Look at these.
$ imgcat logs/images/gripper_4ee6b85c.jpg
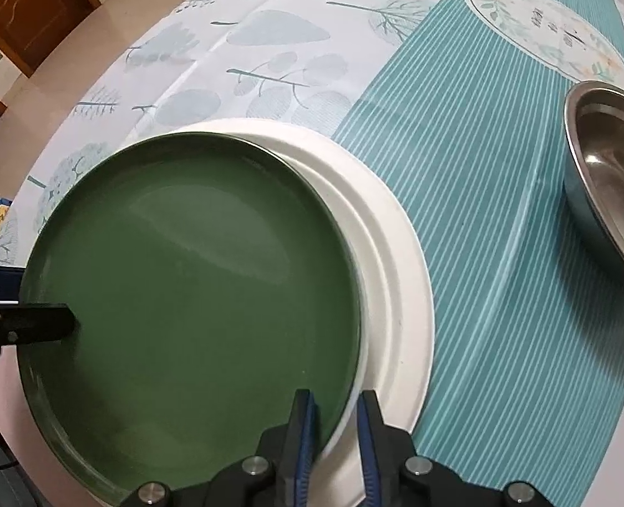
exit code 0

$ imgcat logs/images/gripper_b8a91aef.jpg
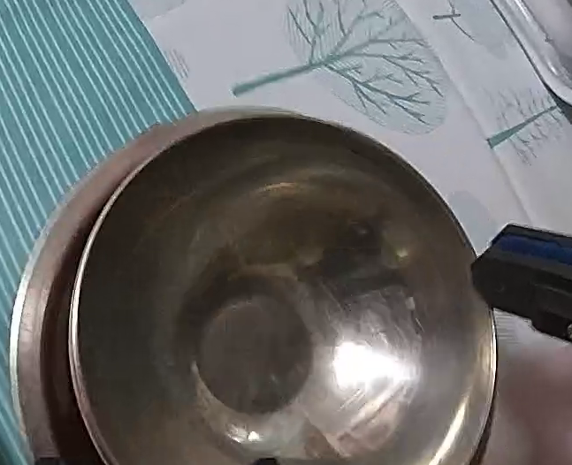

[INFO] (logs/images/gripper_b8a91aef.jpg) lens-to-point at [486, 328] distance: 158 mm
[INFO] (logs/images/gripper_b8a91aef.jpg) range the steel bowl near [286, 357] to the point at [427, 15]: 229 mm
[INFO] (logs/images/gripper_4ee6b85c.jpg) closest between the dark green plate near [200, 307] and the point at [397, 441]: the point at [397, 441]
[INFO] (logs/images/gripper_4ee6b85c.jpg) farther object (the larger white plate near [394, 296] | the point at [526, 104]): the point at [526, 104]
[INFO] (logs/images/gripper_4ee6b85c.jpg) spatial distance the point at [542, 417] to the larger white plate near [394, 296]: 102 mm
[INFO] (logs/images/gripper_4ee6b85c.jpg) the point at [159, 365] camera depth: 129 mm
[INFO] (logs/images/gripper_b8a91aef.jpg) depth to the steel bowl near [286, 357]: 156 mm
